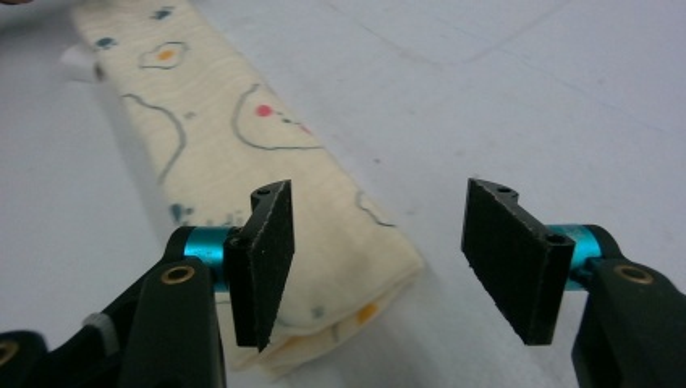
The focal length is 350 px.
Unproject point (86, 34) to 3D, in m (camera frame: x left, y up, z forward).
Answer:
(0.189, 0.117, 0.257)

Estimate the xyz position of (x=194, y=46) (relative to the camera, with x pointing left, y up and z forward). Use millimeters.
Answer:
(94, 94, 222)

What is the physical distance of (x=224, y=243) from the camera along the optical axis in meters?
0.07

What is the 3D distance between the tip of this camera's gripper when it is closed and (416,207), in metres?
0.04

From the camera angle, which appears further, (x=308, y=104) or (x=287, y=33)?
(x=287, y=33)

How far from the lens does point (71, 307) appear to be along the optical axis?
0.489ft

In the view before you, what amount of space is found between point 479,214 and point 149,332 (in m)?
0.08

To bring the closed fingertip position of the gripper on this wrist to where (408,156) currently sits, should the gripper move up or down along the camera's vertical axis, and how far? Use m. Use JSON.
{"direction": "up", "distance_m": 0.024}

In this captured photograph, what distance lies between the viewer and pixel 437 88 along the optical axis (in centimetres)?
18.7

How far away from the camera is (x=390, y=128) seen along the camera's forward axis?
17.6 centimetres

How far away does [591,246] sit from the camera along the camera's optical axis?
0.240 feet

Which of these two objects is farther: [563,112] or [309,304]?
[563,112]

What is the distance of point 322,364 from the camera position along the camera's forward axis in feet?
0.40

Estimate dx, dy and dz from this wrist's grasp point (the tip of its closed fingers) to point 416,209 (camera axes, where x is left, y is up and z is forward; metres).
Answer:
(-0.022, 0.000, 0.036)

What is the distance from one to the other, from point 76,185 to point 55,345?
9.3 centimetres

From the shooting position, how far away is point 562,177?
0.15 metres

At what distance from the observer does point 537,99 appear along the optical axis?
0.17 metres

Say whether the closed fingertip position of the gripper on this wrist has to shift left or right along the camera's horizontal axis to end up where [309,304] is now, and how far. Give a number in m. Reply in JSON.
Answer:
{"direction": "left", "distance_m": 0.018}

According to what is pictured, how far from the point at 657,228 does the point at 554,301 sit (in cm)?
9.5

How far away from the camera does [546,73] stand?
0.593ft

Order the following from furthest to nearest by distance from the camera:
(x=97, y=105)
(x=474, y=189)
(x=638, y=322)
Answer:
(x=97, y=105)
(x=474, y=189)
(x=638, y=322)

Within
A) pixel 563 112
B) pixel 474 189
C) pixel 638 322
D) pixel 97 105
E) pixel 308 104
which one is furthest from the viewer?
pixel 97 105

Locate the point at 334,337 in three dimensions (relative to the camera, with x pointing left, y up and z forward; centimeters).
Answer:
(0.3, -5.0, 12.1)

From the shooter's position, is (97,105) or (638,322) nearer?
(638,322)

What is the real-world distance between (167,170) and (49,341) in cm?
8.1

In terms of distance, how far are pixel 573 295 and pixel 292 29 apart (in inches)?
8.79

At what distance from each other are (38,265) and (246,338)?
0.16 metres
